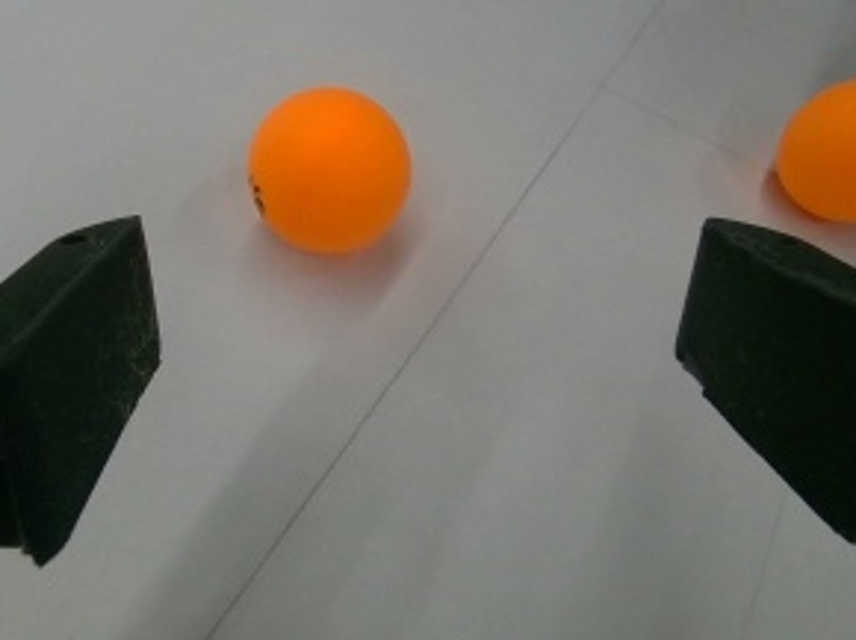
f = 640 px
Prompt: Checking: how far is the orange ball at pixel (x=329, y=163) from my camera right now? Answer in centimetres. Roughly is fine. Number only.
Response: 14

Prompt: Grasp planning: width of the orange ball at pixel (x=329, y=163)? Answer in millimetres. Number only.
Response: 36

